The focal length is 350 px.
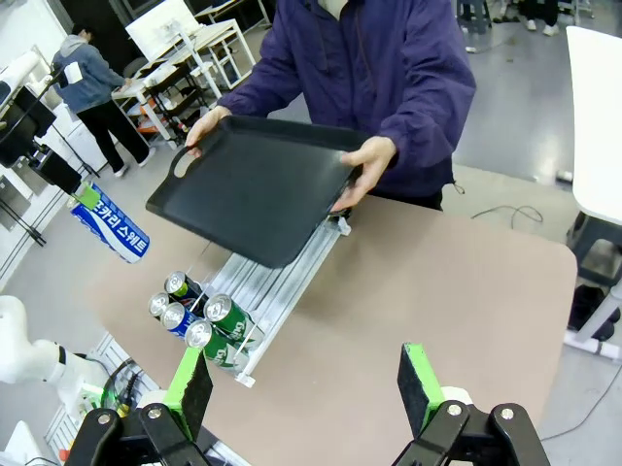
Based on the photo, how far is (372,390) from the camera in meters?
0.533

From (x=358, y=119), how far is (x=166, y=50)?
286.1 centimetres

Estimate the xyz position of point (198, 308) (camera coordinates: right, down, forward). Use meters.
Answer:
(-0.227, 0.131, 0.680)

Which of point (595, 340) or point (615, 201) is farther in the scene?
point (595, 340)

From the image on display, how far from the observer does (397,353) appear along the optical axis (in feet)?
1.825

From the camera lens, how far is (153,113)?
2.672m

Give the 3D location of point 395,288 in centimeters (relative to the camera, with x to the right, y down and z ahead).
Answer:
(15.1, 8.3, 62.8)

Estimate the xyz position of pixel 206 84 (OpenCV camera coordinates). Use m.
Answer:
(-1.029, -1.545, 3.117)

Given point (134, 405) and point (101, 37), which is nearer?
point (134, 405)

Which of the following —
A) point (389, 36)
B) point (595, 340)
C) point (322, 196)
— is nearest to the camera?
point (322, 196)

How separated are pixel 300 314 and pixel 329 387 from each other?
15.7cm

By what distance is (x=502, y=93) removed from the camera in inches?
85.62

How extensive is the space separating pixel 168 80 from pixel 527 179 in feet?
8.926

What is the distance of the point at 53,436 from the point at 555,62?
3.947 m

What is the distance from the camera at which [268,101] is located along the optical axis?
793 mm

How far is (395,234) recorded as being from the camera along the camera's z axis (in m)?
0.696

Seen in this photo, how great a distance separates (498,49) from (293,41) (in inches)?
112.12

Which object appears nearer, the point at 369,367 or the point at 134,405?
the point at 369,367

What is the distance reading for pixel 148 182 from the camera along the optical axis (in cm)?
283.9

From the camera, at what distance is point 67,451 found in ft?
2.207

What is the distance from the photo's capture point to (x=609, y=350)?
40.33 inches

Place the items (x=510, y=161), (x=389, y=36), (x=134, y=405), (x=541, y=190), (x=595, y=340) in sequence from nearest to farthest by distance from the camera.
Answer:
(x=389, y=36) < (x=134, y=405) < (x=595, y=340) < (x=541, y=190) < (x=510, y=161)

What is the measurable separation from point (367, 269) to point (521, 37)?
343.9 cm
